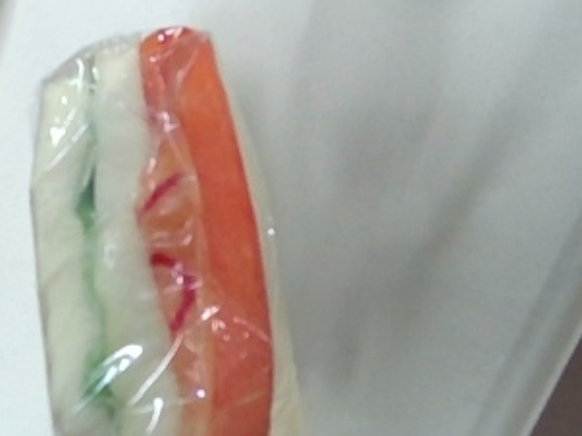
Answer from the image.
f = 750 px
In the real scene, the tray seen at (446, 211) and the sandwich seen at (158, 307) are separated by 19.4cm, point to point.
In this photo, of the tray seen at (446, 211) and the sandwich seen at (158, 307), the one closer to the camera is the sandwich.
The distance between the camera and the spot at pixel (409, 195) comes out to 30.2cm.
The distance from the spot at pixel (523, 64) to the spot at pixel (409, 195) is 6.6cm.
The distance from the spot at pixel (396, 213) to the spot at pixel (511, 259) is 5.2cm.
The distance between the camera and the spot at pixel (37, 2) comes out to 26.8cm.
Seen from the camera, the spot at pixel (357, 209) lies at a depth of 30.2cm.
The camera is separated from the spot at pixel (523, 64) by 29.0cm.
